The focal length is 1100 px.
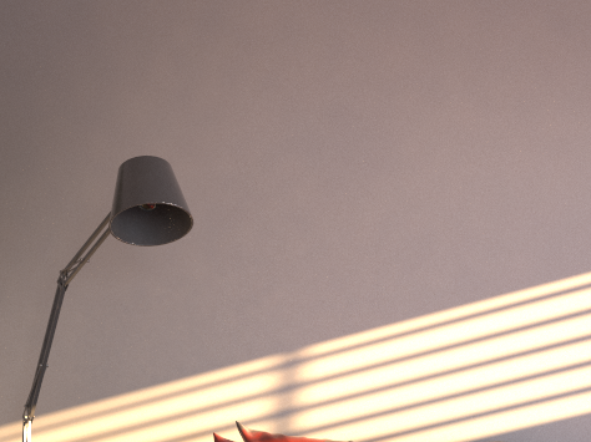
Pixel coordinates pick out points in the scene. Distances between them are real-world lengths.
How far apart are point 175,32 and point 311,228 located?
744 millimetres

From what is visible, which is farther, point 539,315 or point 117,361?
point 117,361

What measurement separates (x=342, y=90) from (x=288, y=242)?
456 millimetres

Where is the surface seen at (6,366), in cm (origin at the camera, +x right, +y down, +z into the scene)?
(-88, 45, 347)

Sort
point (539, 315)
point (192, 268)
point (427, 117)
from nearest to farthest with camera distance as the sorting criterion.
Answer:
point (539, 315) → point (427, 117) → point (192, 268)

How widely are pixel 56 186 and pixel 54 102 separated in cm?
26

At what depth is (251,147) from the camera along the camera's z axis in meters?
3.26

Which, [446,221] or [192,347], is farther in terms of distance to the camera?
[192,347]

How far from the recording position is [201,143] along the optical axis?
333cm

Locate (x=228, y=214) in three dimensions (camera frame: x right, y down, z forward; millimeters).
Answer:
(-191, -16, 3260)

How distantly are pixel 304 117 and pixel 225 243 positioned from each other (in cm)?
43

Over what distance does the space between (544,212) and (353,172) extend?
556 millimetres

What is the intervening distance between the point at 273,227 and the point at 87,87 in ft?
2.50

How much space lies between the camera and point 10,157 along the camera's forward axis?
11.7 ft

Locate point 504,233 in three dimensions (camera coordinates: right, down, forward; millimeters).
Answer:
(561, 32, 2943)

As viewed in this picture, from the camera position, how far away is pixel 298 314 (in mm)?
3134

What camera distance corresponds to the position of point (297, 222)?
3.18m

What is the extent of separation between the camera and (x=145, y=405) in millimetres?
3276

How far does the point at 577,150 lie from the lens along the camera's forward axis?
114 inches

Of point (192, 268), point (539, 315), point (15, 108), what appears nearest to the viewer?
point (539, 315)

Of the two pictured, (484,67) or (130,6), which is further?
(130,6)

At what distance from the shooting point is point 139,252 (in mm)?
3354

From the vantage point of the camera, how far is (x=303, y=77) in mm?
3232
